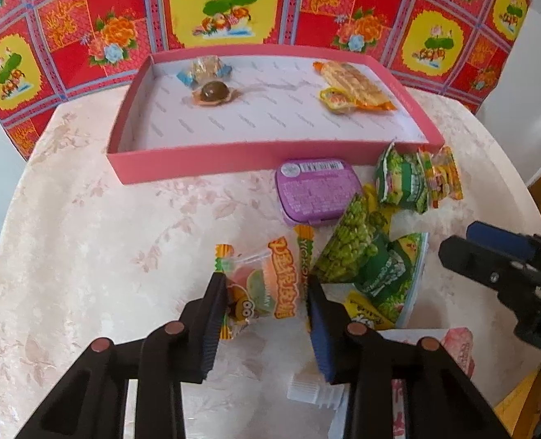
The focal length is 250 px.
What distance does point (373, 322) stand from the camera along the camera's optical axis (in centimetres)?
11.6

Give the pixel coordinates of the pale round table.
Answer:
[109, 247]

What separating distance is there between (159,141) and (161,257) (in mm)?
103

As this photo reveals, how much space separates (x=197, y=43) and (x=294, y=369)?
314mm

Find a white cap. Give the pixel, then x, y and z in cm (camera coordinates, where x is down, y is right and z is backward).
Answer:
(306,387), at (8.6, 1.9, -10.7)

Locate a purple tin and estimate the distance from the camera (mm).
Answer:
[316, 194], 156 mm

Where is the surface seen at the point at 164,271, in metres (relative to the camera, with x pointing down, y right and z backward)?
(0.031, -0.063, -0.137)

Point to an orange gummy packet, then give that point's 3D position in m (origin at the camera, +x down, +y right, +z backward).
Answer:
(263, 290), at (0.030, -0.003, -0.103)

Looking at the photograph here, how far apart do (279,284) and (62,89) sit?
348 millimetres

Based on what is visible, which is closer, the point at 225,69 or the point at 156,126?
the point at 156,126

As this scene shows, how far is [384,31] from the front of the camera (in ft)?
0.761

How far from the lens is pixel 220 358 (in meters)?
0.117

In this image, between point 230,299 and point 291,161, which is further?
point 291,161

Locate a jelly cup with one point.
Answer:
[336,100]

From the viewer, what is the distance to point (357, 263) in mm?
123

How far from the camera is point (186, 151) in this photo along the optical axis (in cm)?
14.9

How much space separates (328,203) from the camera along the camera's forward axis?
0.154 metres

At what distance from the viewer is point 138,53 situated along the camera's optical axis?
21.0 centimetres

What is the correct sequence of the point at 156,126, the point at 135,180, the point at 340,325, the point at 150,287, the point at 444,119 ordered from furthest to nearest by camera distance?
1. the point at 444,119
2. the point at 156,126
3. the point at 135,180
4. the point at 150,287
5. the point at 340,325

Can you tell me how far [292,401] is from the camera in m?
0.109

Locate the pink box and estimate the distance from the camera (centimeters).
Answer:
(191, 161), 15.8 centimeters

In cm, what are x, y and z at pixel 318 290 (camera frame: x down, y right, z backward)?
(3.0, 2.1, -10.2)

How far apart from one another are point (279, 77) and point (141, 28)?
17.0 cm
